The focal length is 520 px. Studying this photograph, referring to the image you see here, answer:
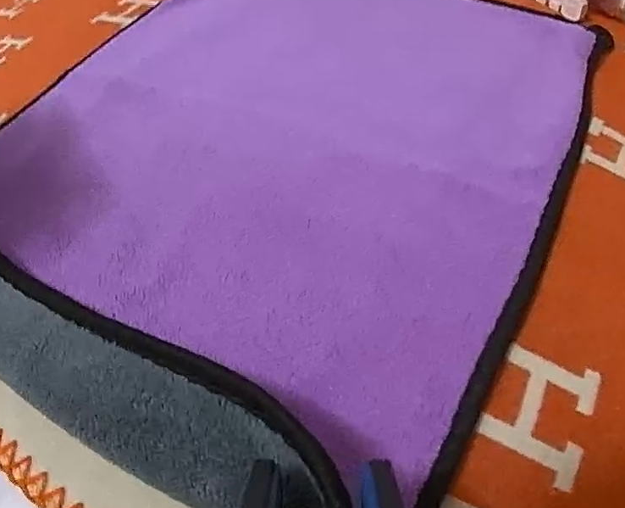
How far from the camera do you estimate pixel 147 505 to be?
0.470 feet

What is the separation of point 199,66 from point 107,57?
73mm

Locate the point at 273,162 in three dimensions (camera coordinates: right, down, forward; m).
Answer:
(-0.017, -0.040, 0.224)

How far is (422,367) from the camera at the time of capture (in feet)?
0.534

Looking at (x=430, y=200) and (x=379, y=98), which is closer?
(x=430, y=200)

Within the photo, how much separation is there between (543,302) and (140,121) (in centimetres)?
20.7

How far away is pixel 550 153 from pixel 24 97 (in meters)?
0.309

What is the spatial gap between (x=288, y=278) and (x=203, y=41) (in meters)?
0.188

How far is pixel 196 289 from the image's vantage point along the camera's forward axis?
7.37 inches

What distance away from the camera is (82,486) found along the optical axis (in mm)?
147

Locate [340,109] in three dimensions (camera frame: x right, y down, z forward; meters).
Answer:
(0.013, -0.070, 0.244)

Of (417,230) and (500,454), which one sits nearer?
(500,454)

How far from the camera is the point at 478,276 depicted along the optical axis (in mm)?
183

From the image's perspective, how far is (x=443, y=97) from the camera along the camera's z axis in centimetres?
24.6

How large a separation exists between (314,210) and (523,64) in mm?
160

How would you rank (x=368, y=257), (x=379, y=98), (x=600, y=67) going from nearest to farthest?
(x=368, y=257), (x=379, y=98), (x=600, y=67)

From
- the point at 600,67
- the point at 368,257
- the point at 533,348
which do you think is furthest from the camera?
the point at 600,67

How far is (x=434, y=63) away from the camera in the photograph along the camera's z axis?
265mm

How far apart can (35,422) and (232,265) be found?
0.094 m

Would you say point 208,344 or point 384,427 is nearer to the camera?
point 384,427

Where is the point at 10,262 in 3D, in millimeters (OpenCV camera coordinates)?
(-131, -1, 199)

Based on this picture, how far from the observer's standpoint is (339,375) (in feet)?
0.536

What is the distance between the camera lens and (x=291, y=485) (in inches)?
4.97
